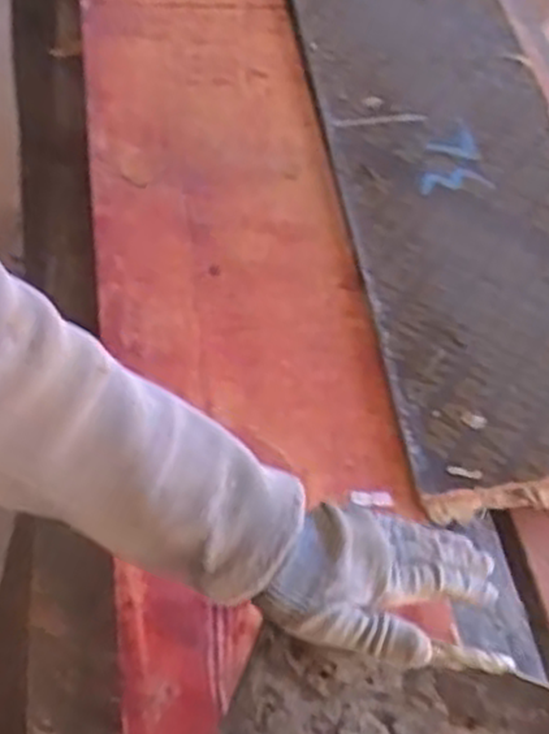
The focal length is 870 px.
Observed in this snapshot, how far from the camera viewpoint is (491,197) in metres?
0.994

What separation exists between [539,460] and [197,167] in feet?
1.719

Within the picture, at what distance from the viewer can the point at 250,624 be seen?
0.706m

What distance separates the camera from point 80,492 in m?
0.449

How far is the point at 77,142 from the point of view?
45.73 inches

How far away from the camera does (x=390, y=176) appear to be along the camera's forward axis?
99.9cm

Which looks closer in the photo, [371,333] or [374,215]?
[371,333]

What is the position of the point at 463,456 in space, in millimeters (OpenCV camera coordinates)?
(178, 84, 799)

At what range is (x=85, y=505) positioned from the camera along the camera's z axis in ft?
1.491

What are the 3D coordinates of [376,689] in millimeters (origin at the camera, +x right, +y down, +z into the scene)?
(63, 199, 524)

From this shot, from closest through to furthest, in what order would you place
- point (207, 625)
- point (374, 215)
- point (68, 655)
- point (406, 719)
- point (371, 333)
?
point (406, 719) → point (207, 625) → point (68, 655) → point (371, 333) → point (374, 215)

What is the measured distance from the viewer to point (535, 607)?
29.90 inches

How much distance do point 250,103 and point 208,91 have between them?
5.8 centimetres

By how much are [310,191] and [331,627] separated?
24.25 inches

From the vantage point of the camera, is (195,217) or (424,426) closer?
(424,426)

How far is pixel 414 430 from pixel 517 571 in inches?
6.37

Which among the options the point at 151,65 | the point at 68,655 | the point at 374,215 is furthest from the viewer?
the point at 151,65

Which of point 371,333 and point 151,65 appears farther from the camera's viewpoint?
point 151,65

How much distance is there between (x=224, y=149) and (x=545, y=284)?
16.11 inches

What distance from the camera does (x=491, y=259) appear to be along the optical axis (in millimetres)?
937

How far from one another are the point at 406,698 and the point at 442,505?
270 mm

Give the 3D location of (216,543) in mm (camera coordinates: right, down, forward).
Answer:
(-31, 95, 466)

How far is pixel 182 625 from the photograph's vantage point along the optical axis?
70.3 cm
